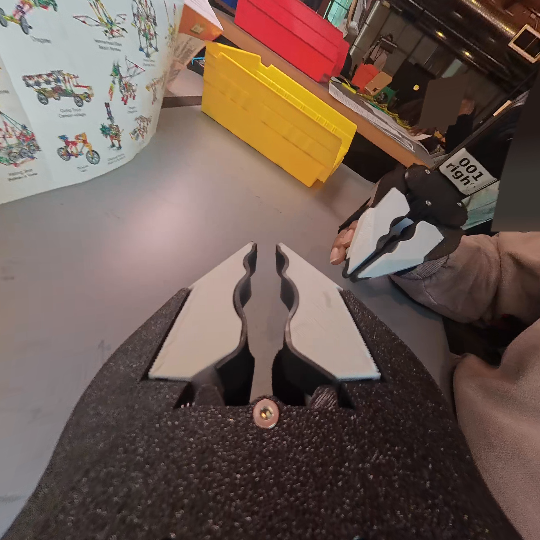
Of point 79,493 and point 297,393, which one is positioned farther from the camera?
point 297,393

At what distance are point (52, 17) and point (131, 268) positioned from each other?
166mm

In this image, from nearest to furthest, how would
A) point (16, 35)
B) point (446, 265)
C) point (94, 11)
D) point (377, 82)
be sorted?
point (16, 35) < point (94, 11) < point (446, 265) < point (377, 82)

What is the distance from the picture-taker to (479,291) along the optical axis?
0.34 m

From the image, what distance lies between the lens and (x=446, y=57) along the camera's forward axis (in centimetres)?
455.7

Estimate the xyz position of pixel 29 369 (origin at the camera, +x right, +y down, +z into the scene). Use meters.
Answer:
(-0.137, 0.057, 0.130)

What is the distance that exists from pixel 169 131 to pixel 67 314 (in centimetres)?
31.7

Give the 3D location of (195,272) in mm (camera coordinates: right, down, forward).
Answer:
(-71, 3, 218)

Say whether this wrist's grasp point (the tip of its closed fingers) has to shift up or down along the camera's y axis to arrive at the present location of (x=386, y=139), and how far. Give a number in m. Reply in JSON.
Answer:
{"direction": "up", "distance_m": 0.327}

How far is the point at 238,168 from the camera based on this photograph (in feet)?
1.24

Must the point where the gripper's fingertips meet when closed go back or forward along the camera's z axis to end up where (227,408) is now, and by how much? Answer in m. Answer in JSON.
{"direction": "back", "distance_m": 0.099}

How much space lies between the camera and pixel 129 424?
5.4 centimetres

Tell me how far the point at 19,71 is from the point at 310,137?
0.35 metres

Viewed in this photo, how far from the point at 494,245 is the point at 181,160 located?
19.03 inches

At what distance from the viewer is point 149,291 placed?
0.615 feet

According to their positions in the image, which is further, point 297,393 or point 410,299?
point 410,299

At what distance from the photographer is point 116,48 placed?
183 millimetres

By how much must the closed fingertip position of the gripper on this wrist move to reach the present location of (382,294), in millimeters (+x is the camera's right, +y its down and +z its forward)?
(166, 51, 183)

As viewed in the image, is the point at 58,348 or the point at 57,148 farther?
the point at 57,148

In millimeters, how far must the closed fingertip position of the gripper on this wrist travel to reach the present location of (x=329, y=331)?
85

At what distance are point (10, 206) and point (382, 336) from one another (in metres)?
0.28

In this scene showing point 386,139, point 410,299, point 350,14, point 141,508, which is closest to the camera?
point 141,508

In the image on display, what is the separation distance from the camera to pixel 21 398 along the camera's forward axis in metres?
0.12

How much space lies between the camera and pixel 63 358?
13.9cm

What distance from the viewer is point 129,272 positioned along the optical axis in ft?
0.62

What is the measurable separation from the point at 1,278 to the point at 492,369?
18.94 inches

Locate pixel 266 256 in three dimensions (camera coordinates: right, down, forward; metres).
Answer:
(-0.005, -0.016, 0.275)
